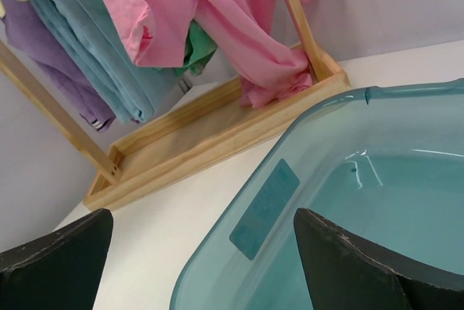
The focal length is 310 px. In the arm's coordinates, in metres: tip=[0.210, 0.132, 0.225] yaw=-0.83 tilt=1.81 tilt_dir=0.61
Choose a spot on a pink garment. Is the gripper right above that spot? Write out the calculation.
Pink garment: at (168, 12)
Going straight down, the gripper lands: below the picture
Gap right in the picture: about -0.019 m
Gap up in the picture: about 0.321 m
Picture right, in the arm's axes = (cos(yaw), sin(yaw)) = (cos(-0.83), sin(-0.83)) = (0.675, -0.738)
Picture up, in the arm's axes = (-sin(yaw), cos(yaw)) = (0.738, 0.675)
Move = gap right * picture right + gap up * picture up = -0.019 * (0.675, -0.738) + 0.321 * (0.738, 0.675) = (0.224, 0.231) m
New position = tip + move = (0.210, 0.132) + (0.224, 0.231) = (0.434, 0.363) m
Distance to move = sqrt(0.224^2 + 0.231^2) = 0.322 m
Lined up (within 0.02 m)? 0.322 >= 0.02, so no
